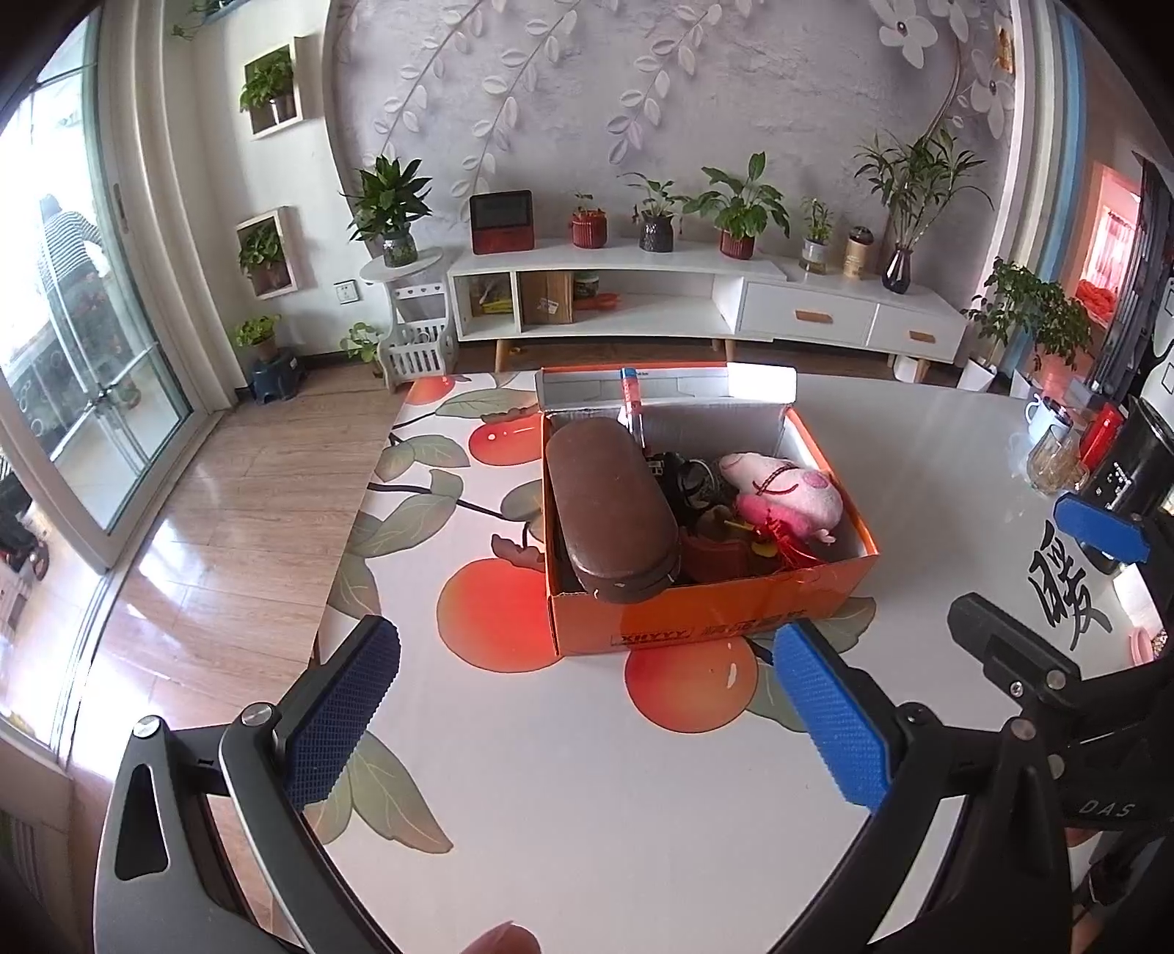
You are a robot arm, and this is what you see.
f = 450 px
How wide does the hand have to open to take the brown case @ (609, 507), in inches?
2.4in.

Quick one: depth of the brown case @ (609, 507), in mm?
254mm.

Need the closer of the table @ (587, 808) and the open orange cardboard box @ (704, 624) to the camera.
The table.

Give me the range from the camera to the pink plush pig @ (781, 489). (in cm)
29.5cm.

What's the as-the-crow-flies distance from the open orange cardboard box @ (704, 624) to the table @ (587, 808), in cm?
14.8cm.

